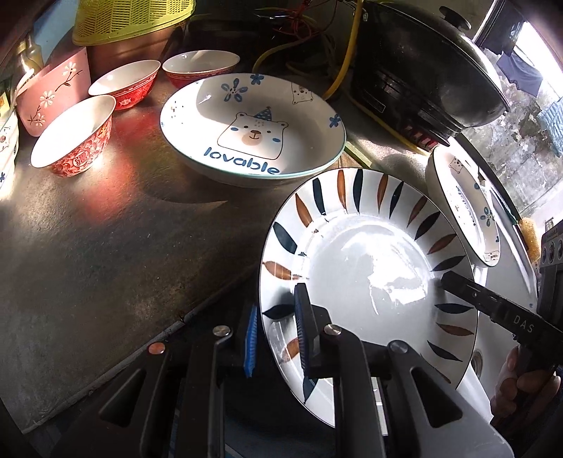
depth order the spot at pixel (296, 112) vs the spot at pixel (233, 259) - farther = The spot at pixel (296, 112).
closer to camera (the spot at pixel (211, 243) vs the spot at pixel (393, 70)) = The spot at pixel (211, 243).
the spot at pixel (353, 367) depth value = 6 cm.
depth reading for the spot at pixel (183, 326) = 13 cm.
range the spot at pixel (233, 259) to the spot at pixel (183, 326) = 6 cm.
